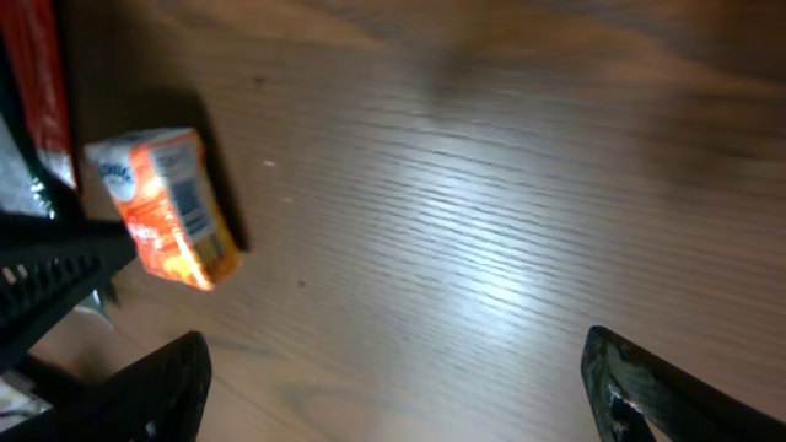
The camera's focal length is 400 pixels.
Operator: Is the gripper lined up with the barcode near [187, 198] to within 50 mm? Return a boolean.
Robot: false
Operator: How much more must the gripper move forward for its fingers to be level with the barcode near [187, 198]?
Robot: 0.092 m
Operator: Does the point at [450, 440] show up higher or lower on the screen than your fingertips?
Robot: lower
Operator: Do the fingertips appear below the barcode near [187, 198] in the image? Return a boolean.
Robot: true
